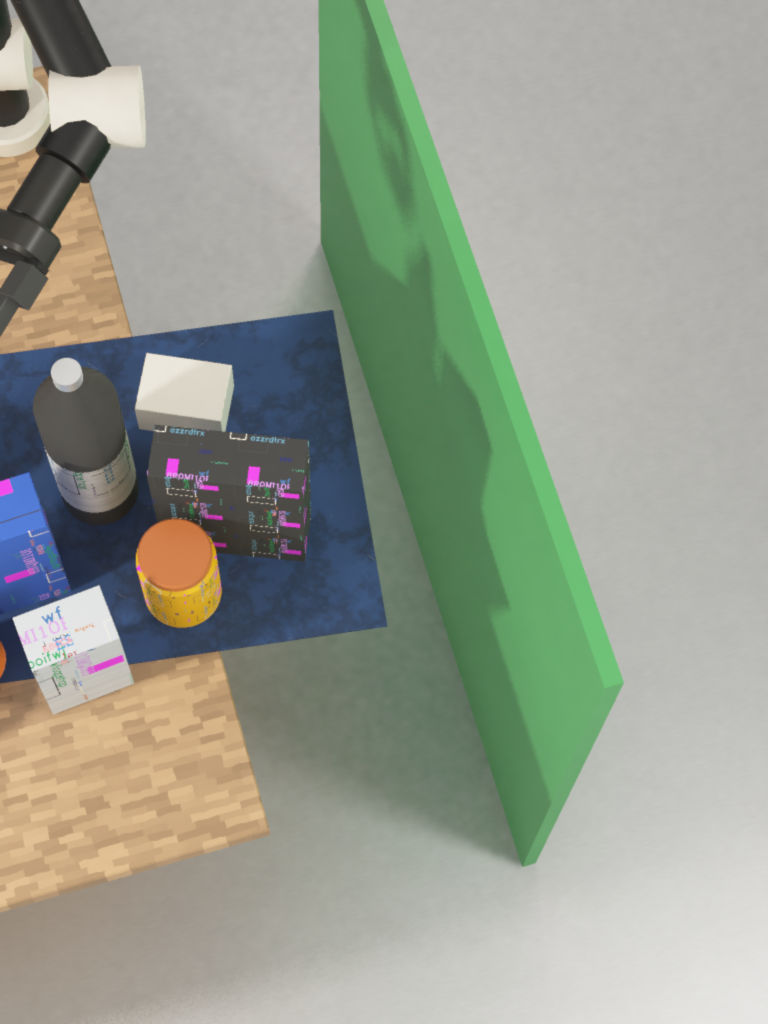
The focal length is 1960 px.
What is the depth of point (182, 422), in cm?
223.3
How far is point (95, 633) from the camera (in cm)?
200.6
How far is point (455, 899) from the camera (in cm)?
271.8
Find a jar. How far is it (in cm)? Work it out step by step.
Location: (179, 572)
Edges: (140, 579), (217, 566)
Size in pixels = √((217 − 140)² + (579 − 566)²) = 78 px
Physical size ≈ 8.2 cm
Depth = focal length × physical size ÷ size in pixels = 1960 × 8.2 ÷ 78 = 206.1 cm
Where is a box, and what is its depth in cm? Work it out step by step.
Location: (184, 393)
Edges: (139, 390), (230, 403)
Size in pixels = √((230 − 139)² + (403 − 390)²) = 92 px
Physical size ≈ 10.4 cm
Depth = focal length × physical size ÷ size in pixels = 1960 × 10.4 ÷ 92 = 221.6 cm
